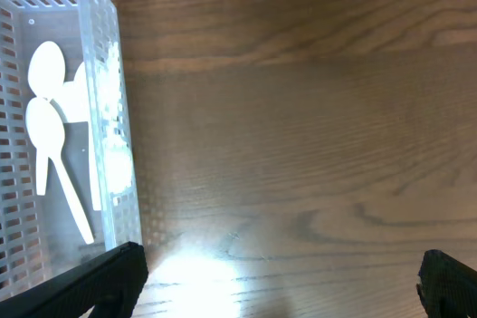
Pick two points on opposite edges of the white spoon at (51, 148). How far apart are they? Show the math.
True span ≈ 15.1 cm
Edges: (35, 97), (78, 229)
Span in pixels = √((78 - 35)² + (229 - 97)²) = 139 px
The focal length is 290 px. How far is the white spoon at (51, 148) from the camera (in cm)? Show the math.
Depth = focal length · true span / span in pixels = 290 · 15.1 / 139 = 31.5 cm
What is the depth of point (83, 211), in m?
0.328
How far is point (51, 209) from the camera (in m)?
0.325
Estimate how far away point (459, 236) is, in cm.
37.5
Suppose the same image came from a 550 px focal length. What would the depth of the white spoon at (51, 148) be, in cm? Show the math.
Depth = focal length · true span / span in pixels = 550 · 15.1 / 139 = 59.7 cm
